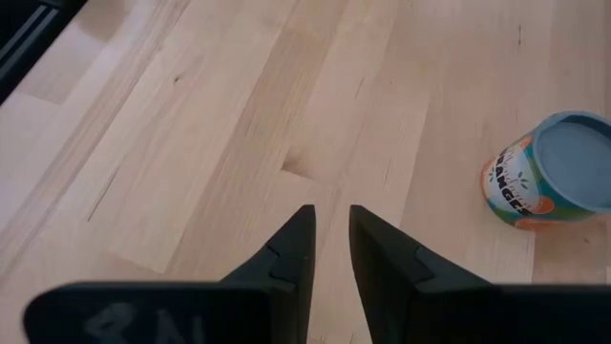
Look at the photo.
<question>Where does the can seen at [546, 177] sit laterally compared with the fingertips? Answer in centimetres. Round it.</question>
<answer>13 centimetres to the right</answer>
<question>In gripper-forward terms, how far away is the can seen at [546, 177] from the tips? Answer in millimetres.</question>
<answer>about 67 millimetres</answer>
